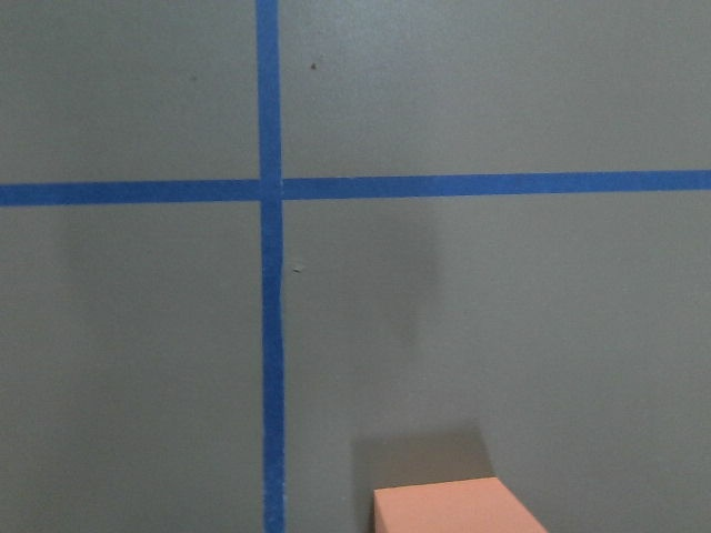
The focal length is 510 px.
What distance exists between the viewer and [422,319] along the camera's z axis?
24.8 cm

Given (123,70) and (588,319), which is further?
(588,319)

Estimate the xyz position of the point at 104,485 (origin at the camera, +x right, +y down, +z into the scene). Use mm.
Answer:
(-115, 101, 234)

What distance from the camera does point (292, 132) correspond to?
24.1 centimetres

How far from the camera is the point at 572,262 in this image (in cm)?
25.6

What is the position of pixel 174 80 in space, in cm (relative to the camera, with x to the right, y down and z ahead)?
(-8.3, -8.4, 23.4)

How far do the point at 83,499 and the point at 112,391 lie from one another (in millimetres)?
51

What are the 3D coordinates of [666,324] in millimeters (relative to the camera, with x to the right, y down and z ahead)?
(159, 31, 262)

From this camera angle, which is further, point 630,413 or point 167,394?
point 630,413

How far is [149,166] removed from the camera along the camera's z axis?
0.766 ft

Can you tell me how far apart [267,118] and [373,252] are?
0.264 ft

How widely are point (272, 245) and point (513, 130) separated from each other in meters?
0.130

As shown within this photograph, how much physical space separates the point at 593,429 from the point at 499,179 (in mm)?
135

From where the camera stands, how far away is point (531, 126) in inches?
9.95

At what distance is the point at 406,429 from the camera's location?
248mm

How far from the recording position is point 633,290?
0.260 m

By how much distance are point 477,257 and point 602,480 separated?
131 mm

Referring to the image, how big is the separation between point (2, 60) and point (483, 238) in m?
0.234

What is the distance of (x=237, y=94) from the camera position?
23.7cm

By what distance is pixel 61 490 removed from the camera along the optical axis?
0.762ft
